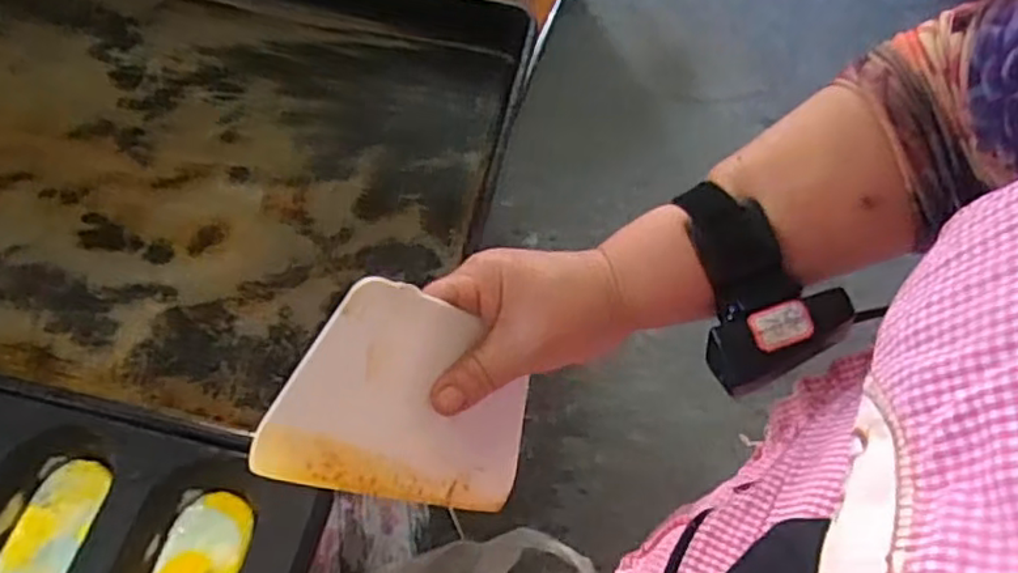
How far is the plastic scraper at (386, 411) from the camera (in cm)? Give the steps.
Opposite edges: (257, 427), (517, 471)
Actual size ≈ 12.7 cm
Size in the image = sqrt((517 - 257)^2 + (471 - 427)^2) = 264 px
Focal length ≈ 790 px
Distance = focal length * actual size / size in the image = 790 * 12.7 / 264 = 38.0 cm
